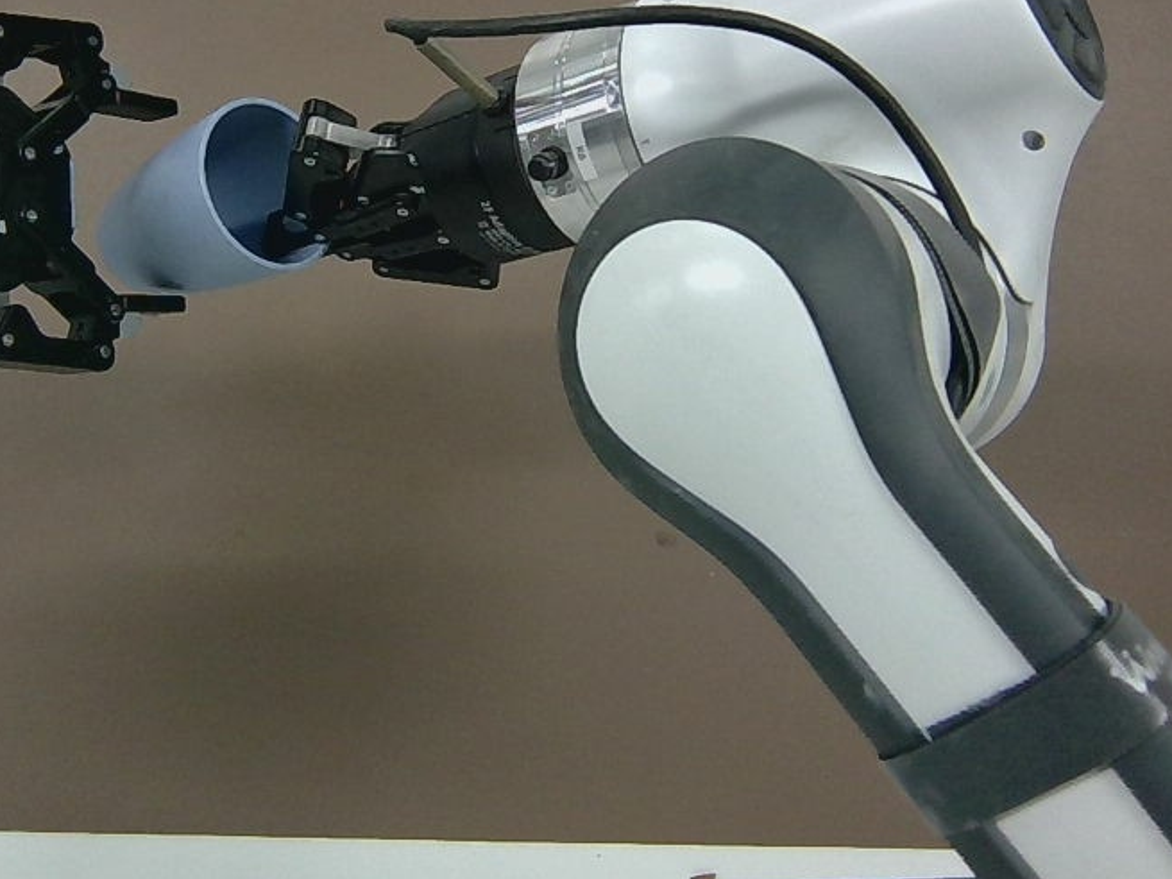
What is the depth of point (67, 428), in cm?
84.4
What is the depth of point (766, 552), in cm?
30.0
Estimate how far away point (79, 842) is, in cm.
81.8
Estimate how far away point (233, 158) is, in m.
0.591
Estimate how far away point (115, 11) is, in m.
0.875
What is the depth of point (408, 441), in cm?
84.3
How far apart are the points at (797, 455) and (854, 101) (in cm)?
12.7
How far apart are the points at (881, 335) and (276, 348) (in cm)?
60.6
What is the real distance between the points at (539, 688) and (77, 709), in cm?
31.3
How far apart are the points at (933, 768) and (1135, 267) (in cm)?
68.9
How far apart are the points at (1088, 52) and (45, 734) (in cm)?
75.5
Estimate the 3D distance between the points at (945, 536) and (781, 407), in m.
0.046
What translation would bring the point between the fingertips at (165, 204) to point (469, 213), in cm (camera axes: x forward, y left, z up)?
-10.3, -14.2, -0.9
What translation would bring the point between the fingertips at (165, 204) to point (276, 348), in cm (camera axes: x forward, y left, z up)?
27.5, -1.4, -8.6
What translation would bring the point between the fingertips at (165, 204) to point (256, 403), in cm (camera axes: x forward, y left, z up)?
27.3, 0.0, -12.4
